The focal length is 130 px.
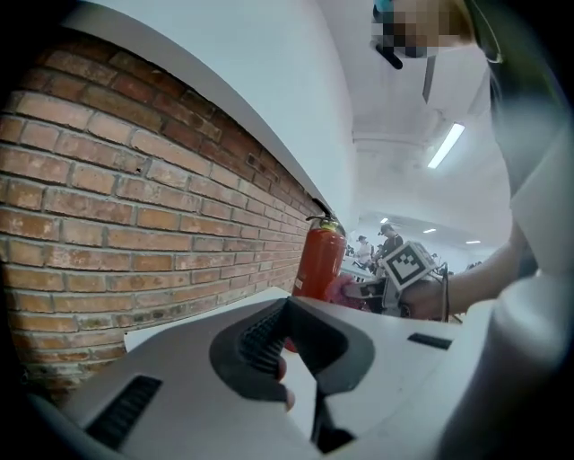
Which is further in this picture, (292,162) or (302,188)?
(302,188)

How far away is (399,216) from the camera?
3.170 m

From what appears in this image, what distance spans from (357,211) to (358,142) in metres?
2.066

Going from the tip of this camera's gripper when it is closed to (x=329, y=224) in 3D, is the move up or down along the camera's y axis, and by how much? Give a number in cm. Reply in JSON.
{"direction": "up", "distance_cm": 7.4}

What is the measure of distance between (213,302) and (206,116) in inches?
25.99

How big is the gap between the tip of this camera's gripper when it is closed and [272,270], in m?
0.742

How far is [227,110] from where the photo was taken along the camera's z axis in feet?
0.980

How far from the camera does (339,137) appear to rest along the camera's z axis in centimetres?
103.6

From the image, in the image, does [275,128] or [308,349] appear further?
[275,128]

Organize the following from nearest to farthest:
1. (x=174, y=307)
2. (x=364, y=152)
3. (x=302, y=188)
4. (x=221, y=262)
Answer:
1. (x=174, y=307)
2. (x=221, y=262)
3. (x=302, y=188)
4. (x=364, y=152)

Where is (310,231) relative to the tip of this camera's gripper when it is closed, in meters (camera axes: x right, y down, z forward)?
(0.066, -0.051, 0.306)

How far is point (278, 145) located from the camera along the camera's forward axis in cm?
45.8

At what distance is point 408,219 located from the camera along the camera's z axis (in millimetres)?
3137

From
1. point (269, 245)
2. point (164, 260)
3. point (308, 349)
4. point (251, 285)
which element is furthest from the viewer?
point (269, 245)

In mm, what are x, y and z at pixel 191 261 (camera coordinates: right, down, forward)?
(-305, 100, 377)

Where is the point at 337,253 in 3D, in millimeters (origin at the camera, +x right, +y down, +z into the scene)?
(152, 69, 386)

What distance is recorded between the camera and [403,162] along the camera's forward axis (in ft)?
6.707

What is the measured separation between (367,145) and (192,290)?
3147 mm

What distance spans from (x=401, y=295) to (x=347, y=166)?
1774 millimetres

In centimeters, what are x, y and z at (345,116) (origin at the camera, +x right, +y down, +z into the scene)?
(64.4, -125.1, 115.3)

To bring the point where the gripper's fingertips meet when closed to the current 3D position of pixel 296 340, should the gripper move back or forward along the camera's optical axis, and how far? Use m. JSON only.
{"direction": "back", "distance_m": 0.022}

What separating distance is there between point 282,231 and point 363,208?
354.2 centimetres

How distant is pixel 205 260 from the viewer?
424 mm

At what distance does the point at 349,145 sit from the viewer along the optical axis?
1.518 m

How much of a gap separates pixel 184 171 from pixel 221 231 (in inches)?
9.19

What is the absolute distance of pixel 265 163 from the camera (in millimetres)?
575

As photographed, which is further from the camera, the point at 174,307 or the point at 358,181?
the point at 358,181
